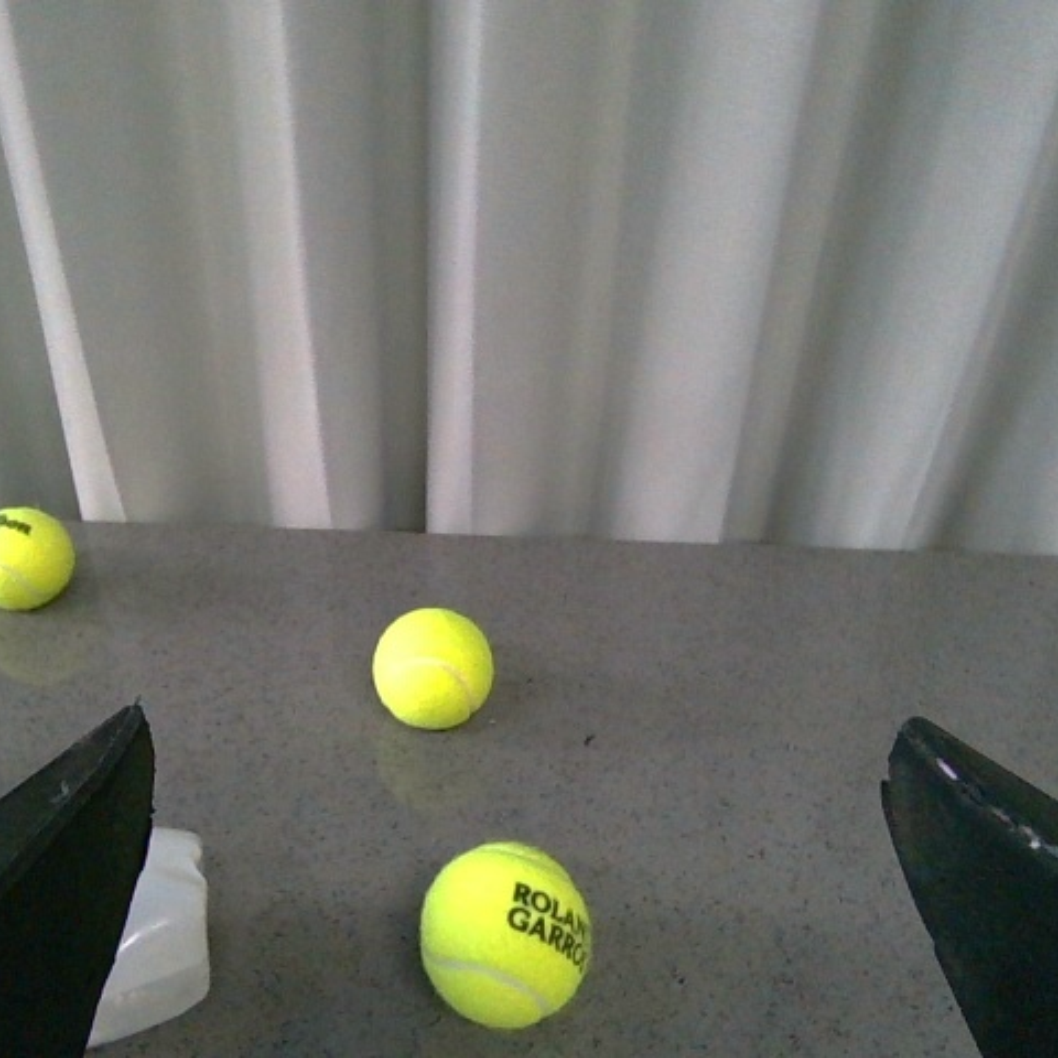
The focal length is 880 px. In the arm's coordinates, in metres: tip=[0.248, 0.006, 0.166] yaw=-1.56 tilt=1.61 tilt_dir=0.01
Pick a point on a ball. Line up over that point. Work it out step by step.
Ball: at (508, 937)
Spot straight below the gripper: below the image
Offset right in the image ~ 0.014 m
Offset up in the image ~ 0.143 m
Image right, in the arm's axes = (cos(yaw), sin(yaw)) = (cos(-1.56), sin(-1.56)) = (0.011, -1.000)
Image up, in the arm's axes = (-sin(yaw), cos(yaw)) = (1.000, 0.011)
Move = offset right * image right + offset up * image up = 0.014 * (0.011, -1.000) + 0.143 * (1.000, 0.011) = (0.143, -0.012) m
New position = tip + move = (0.248, 0.006) + (0.143, -0.012) = (0.391, -0.006) m
Length of the move = sqrt(0.143**2 + (-0.012)**2) = 0.144 m
Lined up already (within 0.02 m)? 0.144 >= 0.02, so no
